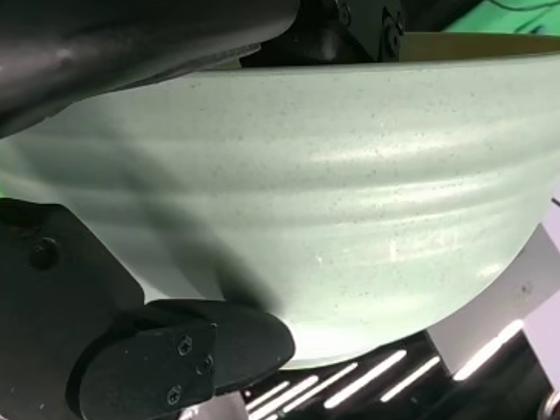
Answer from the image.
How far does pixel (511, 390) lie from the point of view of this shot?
It's about 475.5 centimetres away.
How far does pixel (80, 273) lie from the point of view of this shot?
It's about 7.7 centimetres away.
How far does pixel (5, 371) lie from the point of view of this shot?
It's about 7.0 centimetres away.
